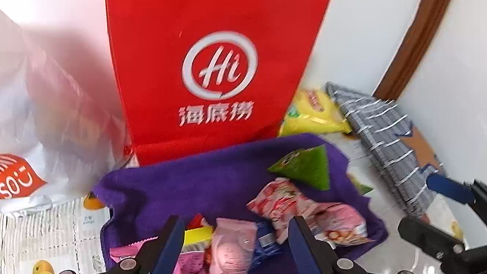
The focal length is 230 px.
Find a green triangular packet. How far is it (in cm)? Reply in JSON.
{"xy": [304, 165], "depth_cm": 31.2}
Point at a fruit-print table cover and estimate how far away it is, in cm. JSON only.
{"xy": [57, 238], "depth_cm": 21.9}
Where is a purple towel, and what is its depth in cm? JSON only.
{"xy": [185, 187], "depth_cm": 30.2}
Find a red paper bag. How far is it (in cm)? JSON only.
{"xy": [211, 62], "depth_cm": 22.0}
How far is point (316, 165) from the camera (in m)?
0.30
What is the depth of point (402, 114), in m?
0.49
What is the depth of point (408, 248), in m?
0.28
